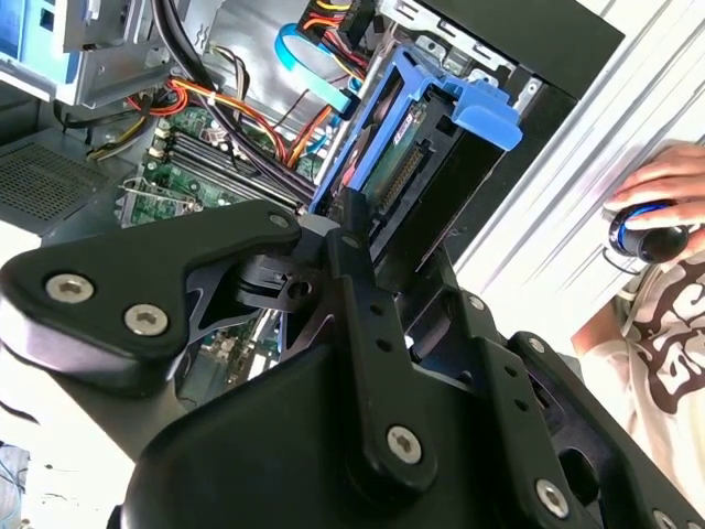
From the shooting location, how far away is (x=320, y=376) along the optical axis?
7.8 centimetres

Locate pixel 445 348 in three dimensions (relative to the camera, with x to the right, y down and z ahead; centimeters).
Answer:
(2.5, 2.3, 11.6)

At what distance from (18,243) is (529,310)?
49.8 centimetres

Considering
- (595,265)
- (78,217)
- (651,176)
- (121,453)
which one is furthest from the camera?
(595,265)

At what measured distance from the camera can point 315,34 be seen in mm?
243

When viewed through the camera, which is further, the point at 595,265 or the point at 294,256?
the point at 595,265

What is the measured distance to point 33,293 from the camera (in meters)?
0.063

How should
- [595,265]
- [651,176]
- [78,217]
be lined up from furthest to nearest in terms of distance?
1. [595,265]
2. [651,176]
3. [78,217]

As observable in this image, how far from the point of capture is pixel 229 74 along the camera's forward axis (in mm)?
390

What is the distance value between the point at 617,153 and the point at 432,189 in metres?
0.381

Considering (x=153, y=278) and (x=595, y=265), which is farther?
(x=595, y=265)

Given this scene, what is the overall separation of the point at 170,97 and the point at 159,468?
396 mm

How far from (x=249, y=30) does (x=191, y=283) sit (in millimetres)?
358

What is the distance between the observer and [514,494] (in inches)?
2.59

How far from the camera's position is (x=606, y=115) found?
0.399 meters

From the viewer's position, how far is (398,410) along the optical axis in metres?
0.069

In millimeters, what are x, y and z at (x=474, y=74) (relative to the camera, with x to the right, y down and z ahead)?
(68, -103, 239)

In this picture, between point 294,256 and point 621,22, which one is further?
point 621,22

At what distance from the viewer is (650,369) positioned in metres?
0.629

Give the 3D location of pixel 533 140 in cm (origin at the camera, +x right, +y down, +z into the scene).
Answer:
(10.2, -6.8, 24.1)

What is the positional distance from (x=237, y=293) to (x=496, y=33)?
19.2 cm

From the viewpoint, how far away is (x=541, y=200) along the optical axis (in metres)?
0.442

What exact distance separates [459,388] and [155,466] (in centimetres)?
6.0
